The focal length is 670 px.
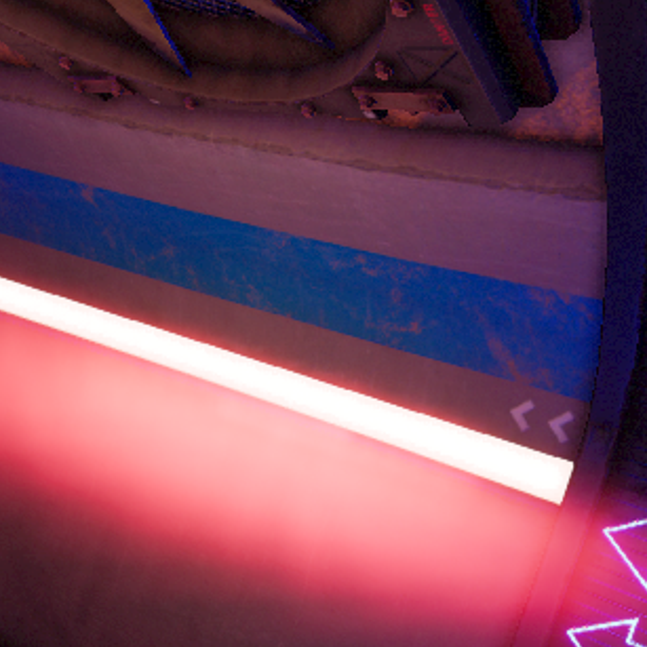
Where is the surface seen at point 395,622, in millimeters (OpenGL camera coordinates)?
(1114, -4700, -10000)

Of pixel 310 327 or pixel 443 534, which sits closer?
pixel 443 534

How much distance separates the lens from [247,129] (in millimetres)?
9052

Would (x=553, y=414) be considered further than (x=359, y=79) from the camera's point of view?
Yes

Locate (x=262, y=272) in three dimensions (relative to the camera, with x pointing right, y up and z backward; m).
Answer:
(-1.01, 0.73, -11.06)

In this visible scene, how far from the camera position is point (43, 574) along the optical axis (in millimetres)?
12483

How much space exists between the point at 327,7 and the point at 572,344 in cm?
507

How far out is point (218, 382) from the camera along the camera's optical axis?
41.2 feet

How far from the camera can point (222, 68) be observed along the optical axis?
744 cm

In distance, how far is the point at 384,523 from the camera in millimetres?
10461

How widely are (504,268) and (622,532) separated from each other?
3.67 m

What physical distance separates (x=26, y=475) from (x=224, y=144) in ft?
26.3

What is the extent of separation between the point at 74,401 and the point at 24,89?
559 cm

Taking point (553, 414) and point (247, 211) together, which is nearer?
point (553, 414)

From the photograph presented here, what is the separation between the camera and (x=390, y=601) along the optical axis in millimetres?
10106

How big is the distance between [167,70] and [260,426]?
6.03 metres

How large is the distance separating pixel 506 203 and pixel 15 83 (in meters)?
7.45

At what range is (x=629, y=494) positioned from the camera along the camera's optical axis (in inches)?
337

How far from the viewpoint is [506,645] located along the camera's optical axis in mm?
9239

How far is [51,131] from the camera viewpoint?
10.7 meters

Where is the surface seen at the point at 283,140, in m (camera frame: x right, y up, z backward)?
(-0.52, 2.20, -8.82)

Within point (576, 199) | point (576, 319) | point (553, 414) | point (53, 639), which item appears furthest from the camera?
point (53, 639)

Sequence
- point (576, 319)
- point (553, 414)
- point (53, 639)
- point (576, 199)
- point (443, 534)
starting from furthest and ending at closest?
point (53, 639) > point (443, 534) > point (553, 414) > point (576, 319) > point (576, 199)
